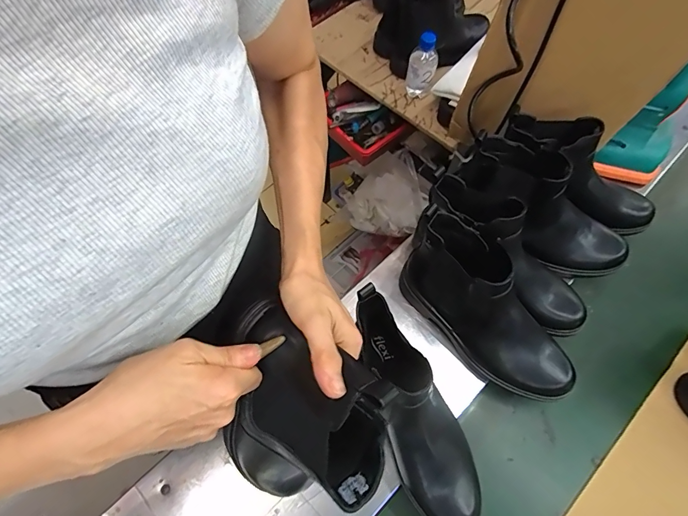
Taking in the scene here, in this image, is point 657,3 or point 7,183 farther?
point 657,3

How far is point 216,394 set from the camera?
0.868 ft

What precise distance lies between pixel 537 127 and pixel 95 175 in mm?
554

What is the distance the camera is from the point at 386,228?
3.709 feet

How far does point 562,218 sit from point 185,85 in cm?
56.0

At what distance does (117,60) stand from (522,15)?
0.526m

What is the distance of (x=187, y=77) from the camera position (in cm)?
19.5

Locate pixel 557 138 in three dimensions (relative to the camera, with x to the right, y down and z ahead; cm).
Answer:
(29.6, -16.5, 53.2)

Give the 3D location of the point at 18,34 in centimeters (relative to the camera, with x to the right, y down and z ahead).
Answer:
(-12.4, -8.5, 14.7)

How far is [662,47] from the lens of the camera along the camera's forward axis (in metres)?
0.564

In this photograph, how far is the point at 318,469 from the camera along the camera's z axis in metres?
0.297

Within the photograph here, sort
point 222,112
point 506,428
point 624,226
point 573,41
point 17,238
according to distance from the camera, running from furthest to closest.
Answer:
point 573,41, point 624,226, point 506,428, point 222,112, point 17,238

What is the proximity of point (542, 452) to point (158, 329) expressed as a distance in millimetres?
529

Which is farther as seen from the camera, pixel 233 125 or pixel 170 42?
pixel 233 125

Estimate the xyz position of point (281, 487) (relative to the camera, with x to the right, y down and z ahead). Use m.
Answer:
(-0.070, 0.258, 0.430)

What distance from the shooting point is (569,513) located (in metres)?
0.508

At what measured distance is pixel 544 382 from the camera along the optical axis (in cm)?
49.8

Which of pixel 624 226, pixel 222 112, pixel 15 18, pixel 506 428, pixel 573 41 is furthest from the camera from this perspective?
pixel 573 41

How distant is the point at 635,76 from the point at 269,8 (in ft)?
2.088

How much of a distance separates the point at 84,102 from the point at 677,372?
0.771 meters

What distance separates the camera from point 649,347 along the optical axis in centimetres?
60.4

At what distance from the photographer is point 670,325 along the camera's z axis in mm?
620

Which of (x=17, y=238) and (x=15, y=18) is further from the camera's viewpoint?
(x=17, y=238)
